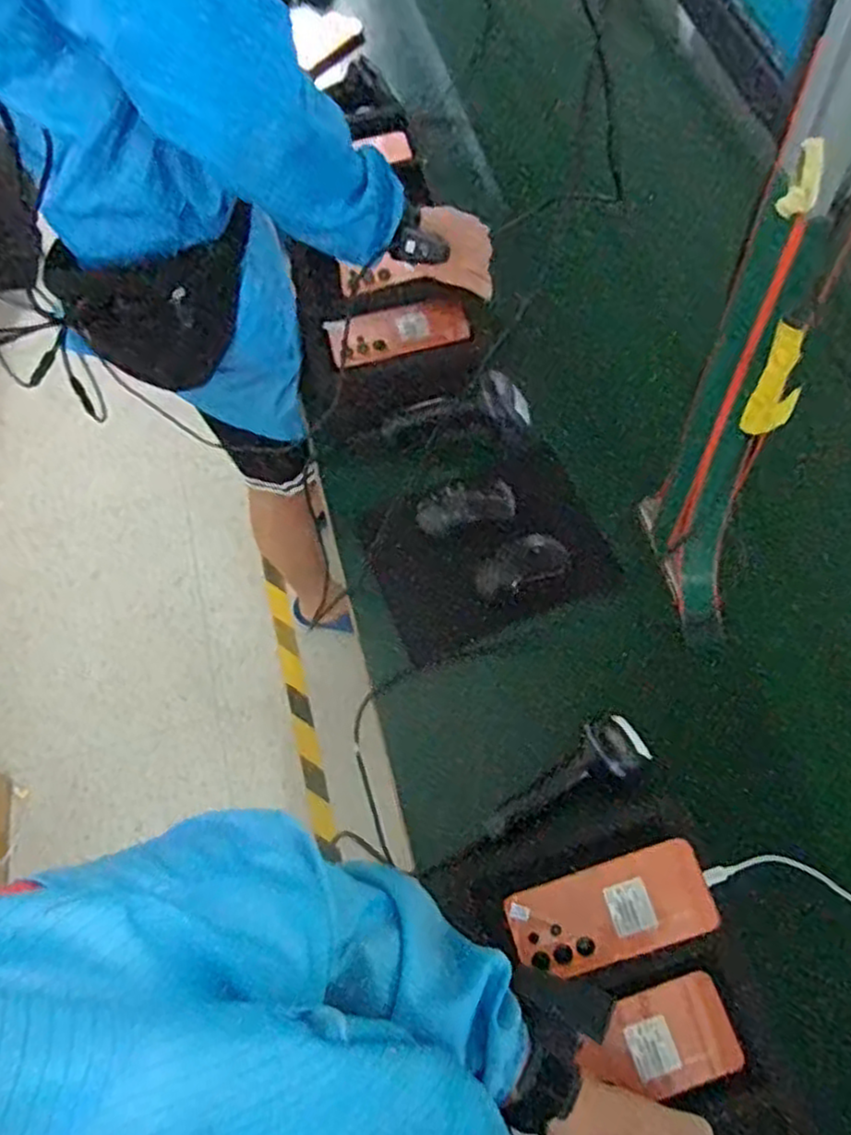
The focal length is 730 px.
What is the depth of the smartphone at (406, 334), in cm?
87.5
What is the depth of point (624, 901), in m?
0.62
